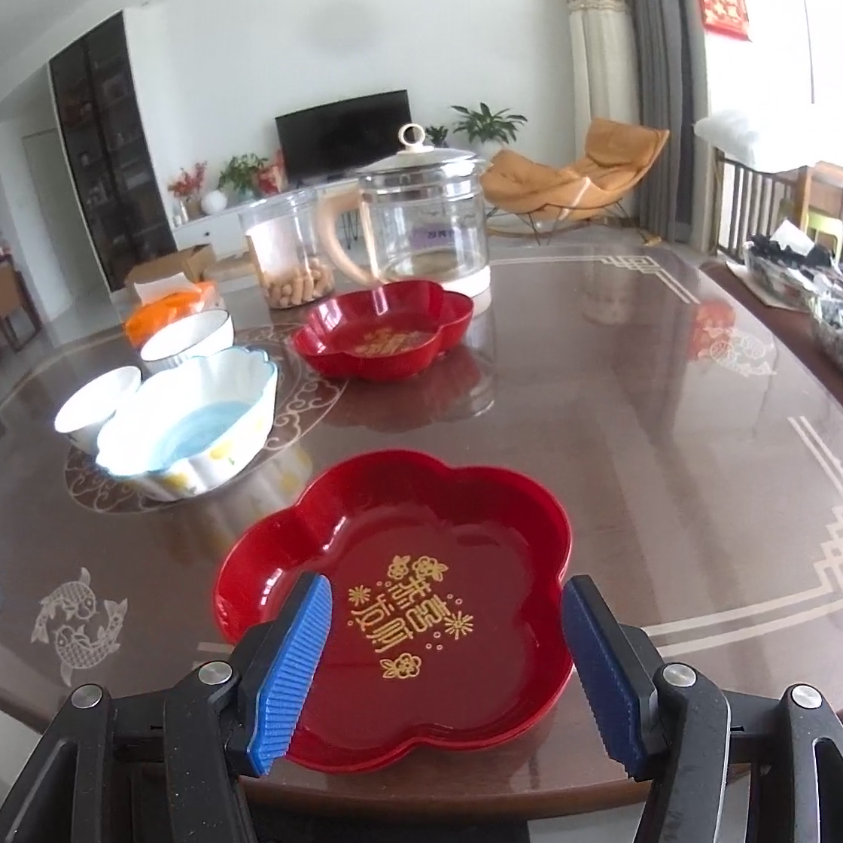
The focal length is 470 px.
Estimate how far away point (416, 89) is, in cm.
215.5
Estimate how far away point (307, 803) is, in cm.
17.1
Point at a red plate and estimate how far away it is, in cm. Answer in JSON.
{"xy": [385, 331], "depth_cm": 48.2}
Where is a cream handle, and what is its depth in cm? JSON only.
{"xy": [331, 205], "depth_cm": 49.3}
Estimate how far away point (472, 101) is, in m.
2.200
